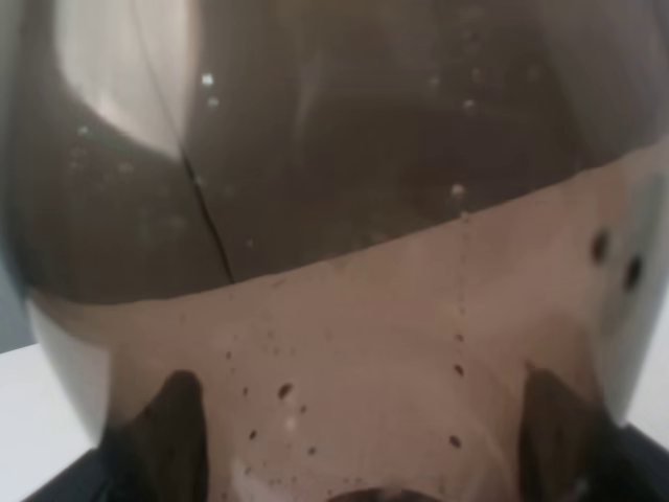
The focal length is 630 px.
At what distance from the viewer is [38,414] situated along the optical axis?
27.8cm

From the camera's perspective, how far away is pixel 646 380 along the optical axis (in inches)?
9.08

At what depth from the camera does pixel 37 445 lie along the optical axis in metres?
0.26

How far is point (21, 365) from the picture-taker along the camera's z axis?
1.009 ft

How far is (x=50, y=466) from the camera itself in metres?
0.25

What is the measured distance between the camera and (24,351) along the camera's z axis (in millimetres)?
315

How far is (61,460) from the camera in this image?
254mm
